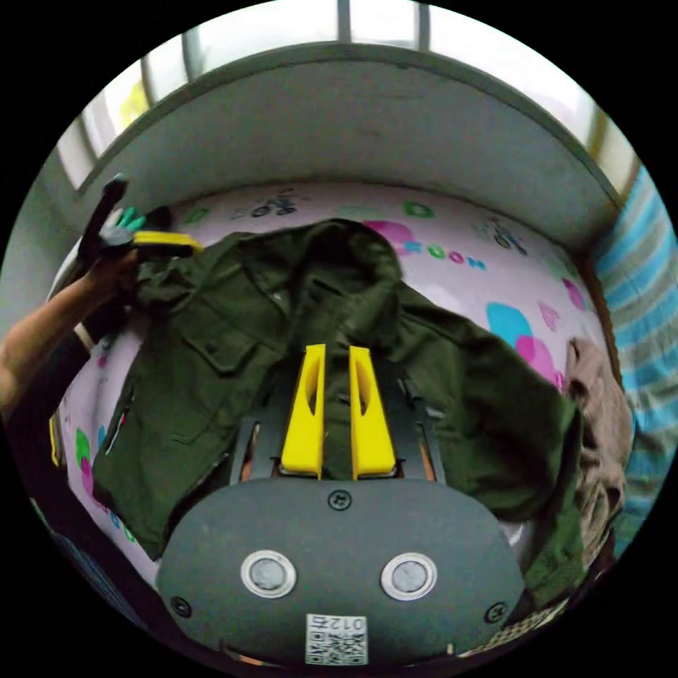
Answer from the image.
Which of the spot at column 294, row 430 and the spot at column 345, row 427 is at the front, depth-wise?

the spot at column 294, row 430

Distance of the pink printed sheet at column 451, row 240 from the lens? (in centimeters) A rough figure will do. Write numbers in words.

thirty-five centimetres

